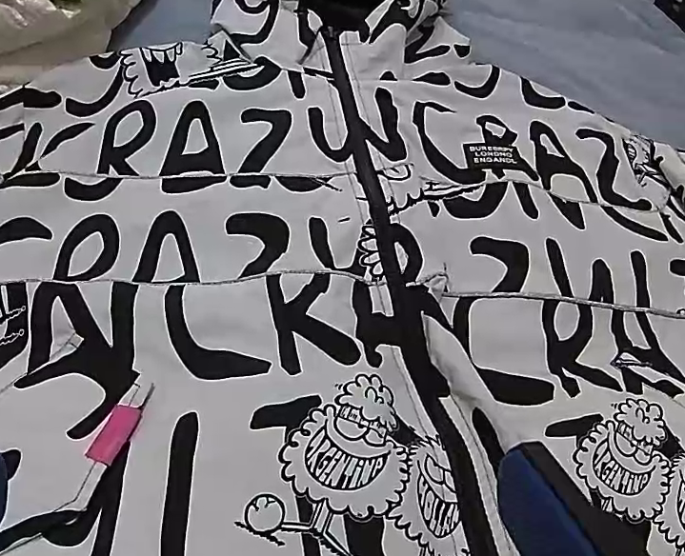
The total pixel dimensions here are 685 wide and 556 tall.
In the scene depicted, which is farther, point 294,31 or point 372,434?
point 294,31

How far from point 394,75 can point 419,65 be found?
0.030 metres

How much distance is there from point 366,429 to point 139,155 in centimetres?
27.4

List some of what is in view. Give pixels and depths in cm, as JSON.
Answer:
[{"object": "black-and-white graffiti-print puffer jacket", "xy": [250, 323], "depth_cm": 31.3}]

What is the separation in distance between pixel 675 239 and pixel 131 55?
489 millimetres

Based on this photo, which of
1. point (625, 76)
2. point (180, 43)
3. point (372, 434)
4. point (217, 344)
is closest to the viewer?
point (372, 434)

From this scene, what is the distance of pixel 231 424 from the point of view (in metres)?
0.259

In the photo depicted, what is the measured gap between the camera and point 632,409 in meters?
0.281

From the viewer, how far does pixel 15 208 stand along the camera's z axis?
1.153ft

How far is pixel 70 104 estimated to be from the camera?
43.8 centimetres

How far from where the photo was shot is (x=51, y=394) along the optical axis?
26.5 cm

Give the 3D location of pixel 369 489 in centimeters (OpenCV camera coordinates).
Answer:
(1.3, 8.7, 23.3)

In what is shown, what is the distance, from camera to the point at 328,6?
1.834 ft

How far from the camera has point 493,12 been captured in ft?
2.150

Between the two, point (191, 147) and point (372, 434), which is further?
point (191, 147)

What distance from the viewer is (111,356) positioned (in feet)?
0.951

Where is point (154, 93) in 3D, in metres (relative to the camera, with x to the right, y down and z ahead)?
(-0.150, -0.152, 0.445)

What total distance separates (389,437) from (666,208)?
337mm
